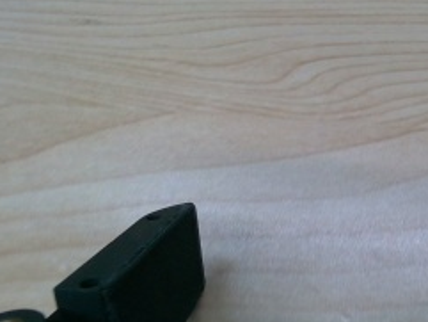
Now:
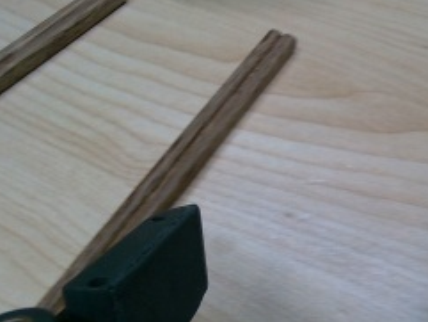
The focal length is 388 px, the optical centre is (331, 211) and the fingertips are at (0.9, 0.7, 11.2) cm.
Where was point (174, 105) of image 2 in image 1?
out of view
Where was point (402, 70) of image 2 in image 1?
[51, 63]
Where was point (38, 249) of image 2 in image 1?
out of view
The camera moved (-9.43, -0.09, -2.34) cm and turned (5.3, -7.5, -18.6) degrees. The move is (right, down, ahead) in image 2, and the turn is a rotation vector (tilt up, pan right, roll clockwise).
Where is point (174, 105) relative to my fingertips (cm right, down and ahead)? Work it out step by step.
In image 1: out of view, so can't triangulate
Estimated depth ≈ 15.8 cm
Right of the camera = (x - centre x) * depth / focal length = (174 - 331) * 15.8 / 388 = -6.4 cm
Down from the camera = (y - centre y) * depth / focal length = (105 - 211) * 15.8 / 388 = -4.3 cm
From the fingertips = (right, down, depth) - fingertips = (-6.4, -4.3, 15.8) - (0.9, 0.7, 11.2) = (-7.3, -5.0, 4.6) cm
Between the fingers? no
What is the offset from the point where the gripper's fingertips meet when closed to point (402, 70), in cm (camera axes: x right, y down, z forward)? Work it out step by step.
In image 1: (51, 63)
Lens distortion: small
Corrected for the turn = (51, 63) rotated by (-5.3, 7.5, 18.6) degrees = (178, 47)
Shift in x = 178 - 402 = -224 px
Pixels from centre = 178 - 331 = -153 px
Depth = (focal length * move right - pixels from centre * move ahead) / shift = (388 * (-9.43) - (-153) * (-2.34)) / (-224) = (-3658.84 - 358.02) / (-224) = -4016.86 / (-224) = 17.9 cm
Right of the camera = (x - centre x) * depth / focal length = (402 - 331) * 17.9 / 388 = 3.3 cm
Down from the camera = (y - centre y) * depth / focal length = (70 - 211) * 17.9 / 388 = -6.5 cm
From the fingertips = (right, down, depth) - fingertips = (3.3, -6.5, 17.9) - (0.9, 0.7, 11.2) = (2.4, -7.2, 6.7) cm
Between the fingers? no
